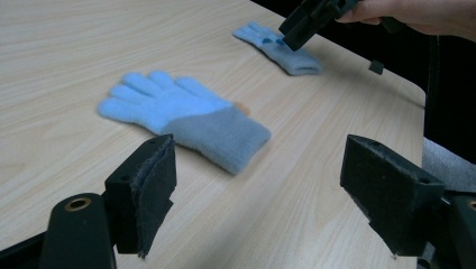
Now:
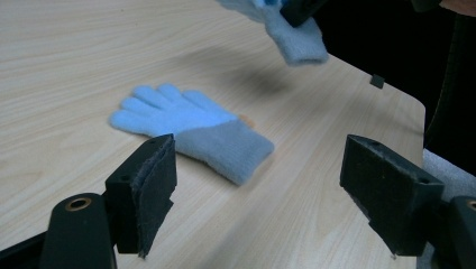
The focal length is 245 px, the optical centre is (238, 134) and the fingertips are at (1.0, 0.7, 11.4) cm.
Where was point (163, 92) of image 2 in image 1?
[154, 79]
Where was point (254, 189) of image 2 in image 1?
[250, 178]
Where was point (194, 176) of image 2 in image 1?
[187, 166]
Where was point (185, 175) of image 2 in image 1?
[178, 165]
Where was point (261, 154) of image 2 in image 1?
[257, 142]
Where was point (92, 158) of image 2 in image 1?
[79, 149]
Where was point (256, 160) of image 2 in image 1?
[252, 149]
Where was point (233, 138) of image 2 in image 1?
[228, 126]
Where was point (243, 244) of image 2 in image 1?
[239, 235]
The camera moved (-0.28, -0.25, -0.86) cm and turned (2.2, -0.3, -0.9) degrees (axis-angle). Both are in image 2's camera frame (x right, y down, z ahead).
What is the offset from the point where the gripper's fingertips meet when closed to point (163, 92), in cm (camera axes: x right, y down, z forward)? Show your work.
In image 1: (154, 79)
Lens distortion: small
Without the rotation = (154, 79) rotated by (-2.2, 0.3, 0.9) degrees = (157, 88)
Shift in x = 157 − 163 = -6 px, too small to triangulate
Depth ≈ 23.4 cm
Right of the camera = (x − centre x) × depth ÷ focal length = (163 − 238) × 23.4 ÷ 245 = -7.2 cm
Down from the camera = (y − centre y) × depth ÷ focal length = (92 − 134) × 23.4 ÷ 245 = -4.0 cm
Offset = (right, down, depth) − fingertips = (-7.2, -4.0, 23.4) − (1.0, 0.7, 11.4) = (-8.2, -4.7, 12.0) cm
If I closed now, would that point be between the fingertips? no
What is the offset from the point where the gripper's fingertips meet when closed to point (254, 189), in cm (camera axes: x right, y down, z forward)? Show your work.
In image 1: (250, 178)
Lens distortion: small
Without the rotation = (250, 178) rotated by (-2.2, 0.3, 0.9) degrees = (251, 188)
Shift in x = 251 − 254 = -3 px, too small to triangulate
Depth ≈ 18.8 cm
Right of the camera = (x − centre x) × depth ÷ focal length = (254 − 238) × 18.8 ÷ 245 = 1.2 cm
Down from the camera = (y − centre y) × depth ÷ focal length = (189 − 134) × 18.8 ÷ 245 = 4.2 cm
Offset = (right, down, depth) − fingertips = (1.2, 4.2, 18.8) − (1.0, 0.7, 11.4) = (0.2, 3.5, 7.4) cm
If I closed now, would that point be between the fingertips? no
